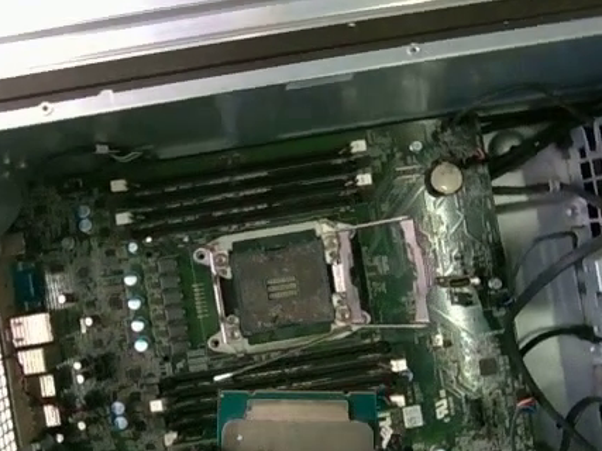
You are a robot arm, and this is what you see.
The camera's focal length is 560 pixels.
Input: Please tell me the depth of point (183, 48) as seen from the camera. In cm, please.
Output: About 20.5 centimeters.
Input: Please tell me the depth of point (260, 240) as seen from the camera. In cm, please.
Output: About 35.2 centimeters.
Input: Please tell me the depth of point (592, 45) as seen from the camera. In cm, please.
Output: About 24.1 centimeters.
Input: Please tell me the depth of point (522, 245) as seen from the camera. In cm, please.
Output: About 38.1 centimeters.
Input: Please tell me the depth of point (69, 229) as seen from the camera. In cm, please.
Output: About 34.5 centimeters.
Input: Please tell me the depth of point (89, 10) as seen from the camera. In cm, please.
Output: About 37.3 centimeters.
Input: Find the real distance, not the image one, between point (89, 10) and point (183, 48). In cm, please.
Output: About 21.1 centimeters.
